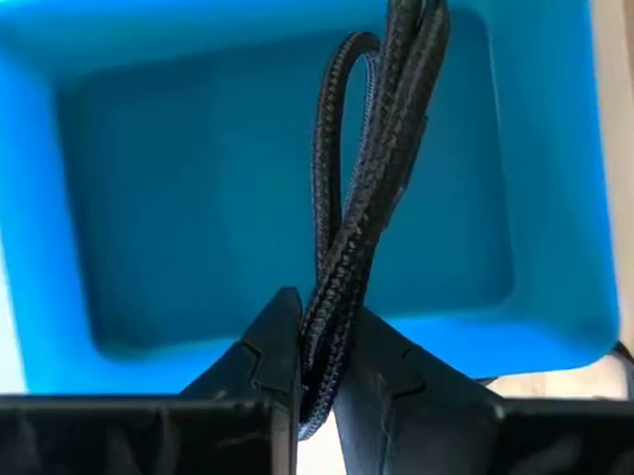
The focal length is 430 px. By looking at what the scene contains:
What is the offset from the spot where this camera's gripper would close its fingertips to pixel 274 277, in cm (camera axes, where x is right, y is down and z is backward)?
(-2.5, 0.3, -13.5)

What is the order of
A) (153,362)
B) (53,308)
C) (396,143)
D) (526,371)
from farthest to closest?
(153,362)
(53,308)
(526,371)
(396,143)

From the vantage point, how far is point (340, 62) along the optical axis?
9.6 centimetres

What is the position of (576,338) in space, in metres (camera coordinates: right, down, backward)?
(0.109, 0.043, -0.190)

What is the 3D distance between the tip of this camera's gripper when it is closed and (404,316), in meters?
0.15

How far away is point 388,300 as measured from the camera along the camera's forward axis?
0.25m

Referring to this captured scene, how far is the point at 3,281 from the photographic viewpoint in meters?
0.24

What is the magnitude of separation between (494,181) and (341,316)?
7.66 inches

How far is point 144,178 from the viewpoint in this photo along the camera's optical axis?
9.43 inches

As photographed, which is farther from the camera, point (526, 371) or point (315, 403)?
point (526, 371)

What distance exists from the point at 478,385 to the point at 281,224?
0.610 ft

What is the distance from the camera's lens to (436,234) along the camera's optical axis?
0.24 meters

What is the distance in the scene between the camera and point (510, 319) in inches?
8.93

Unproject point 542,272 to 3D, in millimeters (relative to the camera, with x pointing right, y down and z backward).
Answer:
(112, 18, -223)

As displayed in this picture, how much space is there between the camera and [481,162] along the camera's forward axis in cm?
24.3

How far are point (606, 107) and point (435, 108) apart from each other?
8.9 cm

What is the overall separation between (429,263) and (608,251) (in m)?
0.09

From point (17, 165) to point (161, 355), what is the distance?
4.90 inches

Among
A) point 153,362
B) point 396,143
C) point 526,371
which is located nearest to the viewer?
point 396,143

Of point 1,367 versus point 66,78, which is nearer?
point 66,78

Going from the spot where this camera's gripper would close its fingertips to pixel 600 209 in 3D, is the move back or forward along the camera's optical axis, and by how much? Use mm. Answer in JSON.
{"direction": "forward", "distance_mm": 69}

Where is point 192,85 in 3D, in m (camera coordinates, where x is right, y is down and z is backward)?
(-0.070, -0.086, -0.236)

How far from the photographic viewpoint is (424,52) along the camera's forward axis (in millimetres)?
75

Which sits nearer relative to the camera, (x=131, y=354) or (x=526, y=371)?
(x=526, y=371)

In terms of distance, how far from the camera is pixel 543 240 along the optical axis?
8.61 inches

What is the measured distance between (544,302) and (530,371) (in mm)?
50

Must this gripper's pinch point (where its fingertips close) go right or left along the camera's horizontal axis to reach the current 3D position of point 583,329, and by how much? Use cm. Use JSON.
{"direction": "right", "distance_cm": 11.3}
